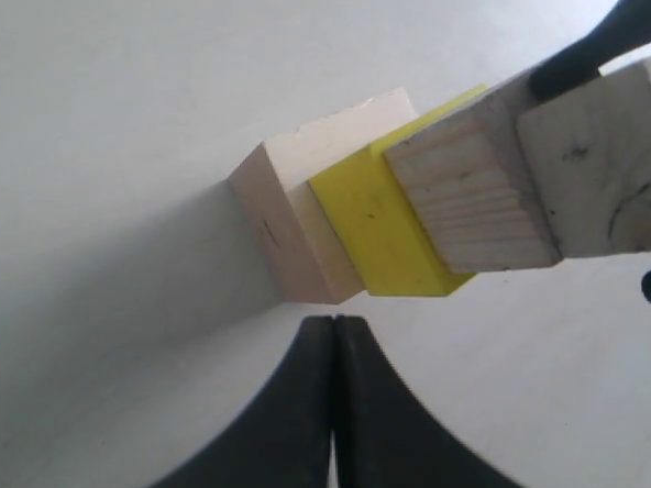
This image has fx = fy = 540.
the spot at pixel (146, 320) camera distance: 0.285 m
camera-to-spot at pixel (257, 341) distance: 0.305 m
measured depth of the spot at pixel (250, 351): 0.303 m
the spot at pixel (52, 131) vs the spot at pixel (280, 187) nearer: The spot at pixel (280, 187)
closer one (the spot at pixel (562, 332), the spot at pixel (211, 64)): The spot at pixel (211, 64)
